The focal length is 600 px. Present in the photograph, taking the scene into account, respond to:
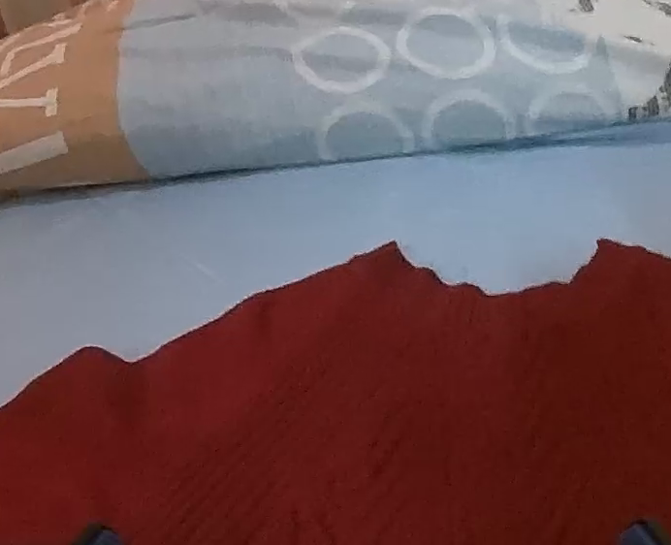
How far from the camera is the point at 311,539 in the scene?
0.24 meters

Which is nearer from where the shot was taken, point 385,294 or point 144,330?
point 385,294

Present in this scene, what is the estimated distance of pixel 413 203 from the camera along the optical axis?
1.635ft

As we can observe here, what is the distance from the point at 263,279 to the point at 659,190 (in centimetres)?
34.1

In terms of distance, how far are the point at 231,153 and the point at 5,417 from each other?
34.6 cm

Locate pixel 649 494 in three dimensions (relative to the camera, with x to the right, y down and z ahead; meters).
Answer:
(0.140, 0.095, 0.226)

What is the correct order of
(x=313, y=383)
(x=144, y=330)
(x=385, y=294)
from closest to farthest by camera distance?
(x=313, y=383) → (x=385, y=294) → (x=144, y=330)

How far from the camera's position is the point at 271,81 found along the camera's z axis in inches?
22.20

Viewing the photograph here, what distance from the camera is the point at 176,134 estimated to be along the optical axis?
0.58 m

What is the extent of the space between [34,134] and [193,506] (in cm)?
51.2

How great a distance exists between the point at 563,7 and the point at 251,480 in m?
0.59

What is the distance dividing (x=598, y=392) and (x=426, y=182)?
29.0cm

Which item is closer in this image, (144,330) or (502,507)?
(502,507)

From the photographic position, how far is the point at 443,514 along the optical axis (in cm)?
23.9

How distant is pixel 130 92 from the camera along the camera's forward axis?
586 millimetres

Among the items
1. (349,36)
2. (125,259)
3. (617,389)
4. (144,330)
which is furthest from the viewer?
(349,36)

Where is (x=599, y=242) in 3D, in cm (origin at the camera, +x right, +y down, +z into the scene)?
(17.8, -2.4, 37.7)

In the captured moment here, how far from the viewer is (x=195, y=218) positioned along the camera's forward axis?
54.0cm

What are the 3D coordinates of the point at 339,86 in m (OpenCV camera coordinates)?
(0.003, -0.178, 0.554)

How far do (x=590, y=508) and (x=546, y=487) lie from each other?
22 mm

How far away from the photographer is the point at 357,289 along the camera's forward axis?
14.74 inches

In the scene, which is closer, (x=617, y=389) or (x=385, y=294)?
(x=617, y=389)

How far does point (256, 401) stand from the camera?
0.31 metres
